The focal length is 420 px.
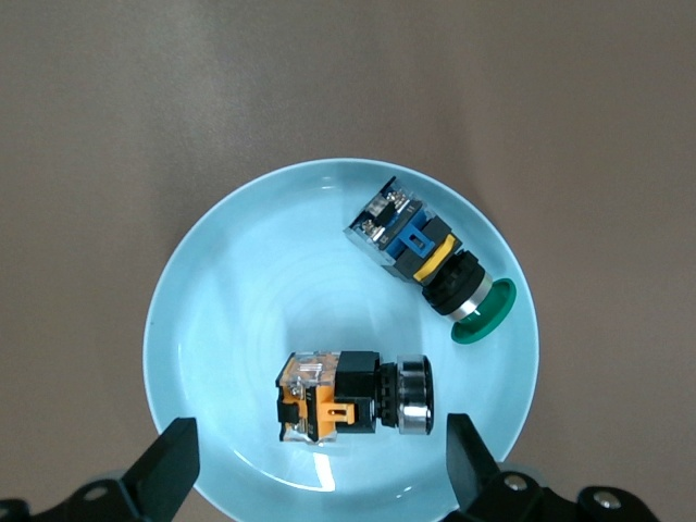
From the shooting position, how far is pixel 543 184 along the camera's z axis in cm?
21.6

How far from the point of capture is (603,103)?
0.708 feet

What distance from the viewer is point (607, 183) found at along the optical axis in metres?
0.22

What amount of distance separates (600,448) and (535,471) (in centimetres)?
3.9

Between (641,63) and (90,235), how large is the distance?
29.0 cm

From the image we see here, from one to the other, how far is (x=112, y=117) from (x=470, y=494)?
216 millimetres

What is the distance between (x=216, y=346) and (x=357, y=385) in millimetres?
75

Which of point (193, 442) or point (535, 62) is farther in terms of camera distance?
point (535, 62)

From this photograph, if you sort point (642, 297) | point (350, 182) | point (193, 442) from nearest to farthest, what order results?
point (193, 442)
point (350, 182)
point (642, 297)

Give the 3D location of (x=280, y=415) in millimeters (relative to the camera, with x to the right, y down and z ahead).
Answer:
(-30, 64, 179)

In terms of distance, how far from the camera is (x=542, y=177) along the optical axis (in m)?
0.22

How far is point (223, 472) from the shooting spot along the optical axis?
20.6 centimetres

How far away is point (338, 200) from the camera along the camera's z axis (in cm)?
20.6

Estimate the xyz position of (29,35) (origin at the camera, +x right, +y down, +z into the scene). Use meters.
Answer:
(-0.149, -0.107, 0.195)

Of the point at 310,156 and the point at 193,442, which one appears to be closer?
the point at 193,442

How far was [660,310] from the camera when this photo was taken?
225mm

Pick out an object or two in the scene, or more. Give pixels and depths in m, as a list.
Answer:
- orange switch (327, 397): 0.179 m
- plate (218, 306): 0.207 m

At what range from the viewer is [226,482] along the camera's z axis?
8.04 inches
